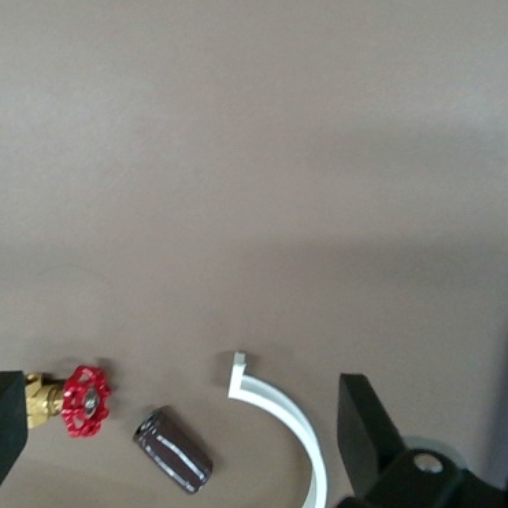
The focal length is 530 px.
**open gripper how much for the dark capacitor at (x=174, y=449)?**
3.1 centimetres

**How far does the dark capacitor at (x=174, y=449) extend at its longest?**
6.5 centimetres

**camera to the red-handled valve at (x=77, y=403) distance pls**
37.8 centimetres

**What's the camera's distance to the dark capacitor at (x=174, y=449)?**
40.3 centimetres

